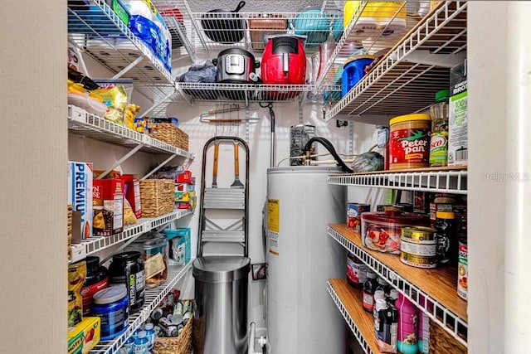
Distance, the snack package at (75,292) to the tin can at (462,270)? Approximately 0.960 meters.
Distance, the cardboard box at (458,117) to the premium crackers box at (81,194)? Approximately 0.927 meters.
Distance, the spot at (527,74) to the plastic tub at (387,229)? Approximately 0.593 meters.
Distance, the spot at (28,22) to the condiment bottle at (439,130)? Approximately 0.797 meters.
Distance, the spot at (17,259) to the spot at (423,124)? Approximately 0.841 meters.
